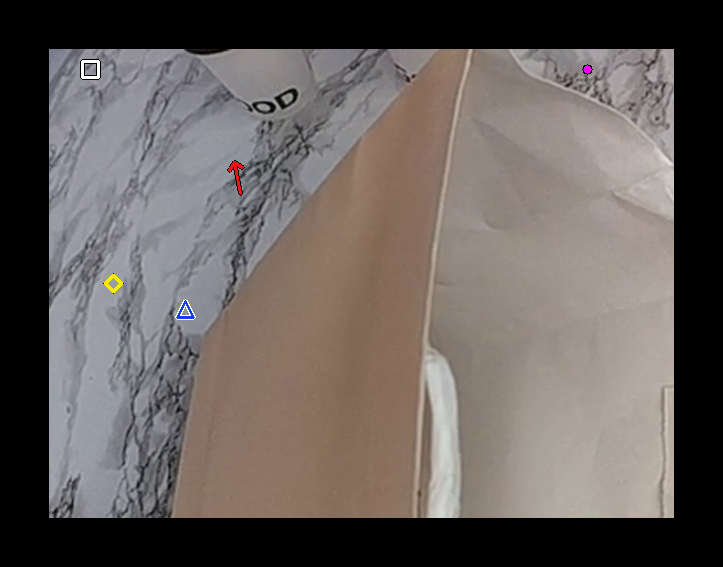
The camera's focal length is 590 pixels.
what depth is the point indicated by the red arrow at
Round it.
19 inches.
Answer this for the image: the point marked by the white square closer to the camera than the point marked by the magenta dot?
No.
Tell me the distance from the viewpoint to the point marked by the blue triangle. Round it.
17 inches.
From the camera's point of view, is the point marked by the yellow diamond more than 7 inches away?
Yes.
